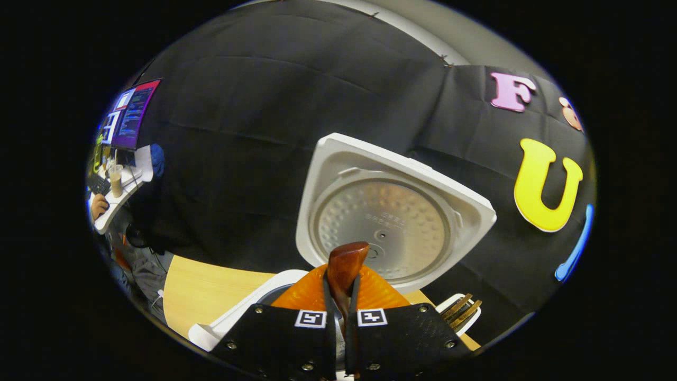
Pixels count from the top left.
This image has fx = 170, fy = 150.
The spot at (336,125) lies at roughly 0.658 meters from the camera.
The camera's distance to the spot at (286,157) comes out to 0.654 meters.
The distance between the lens and the spot at (440,138) is 0.529 meters.
Of the spot at (273,138) and the spot at (478,156), the shallower in depth is the spot at (478,156).
Between the spot at (286,157) and the spot at (264,89), the distance is 0.350 meters.
